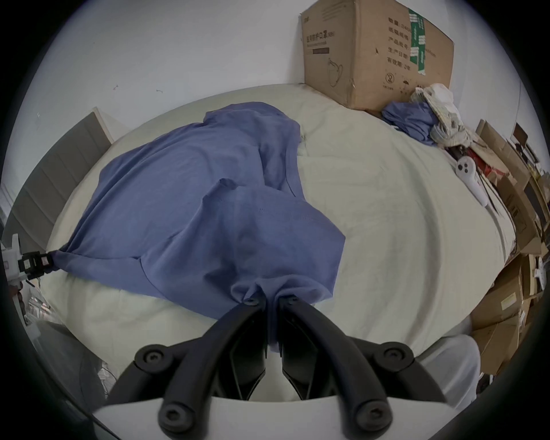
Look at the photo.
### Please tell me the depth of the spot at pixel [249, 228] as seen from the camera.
15.6 cm

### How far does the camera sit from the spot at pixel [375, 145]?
27.0 cm

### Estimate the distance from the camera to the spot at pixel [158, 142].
34.2 cm

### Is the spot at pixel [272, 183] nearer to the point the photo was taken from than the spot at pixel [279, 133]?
Yes

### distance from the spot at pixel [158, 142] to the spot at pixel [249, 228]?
41.5 cm

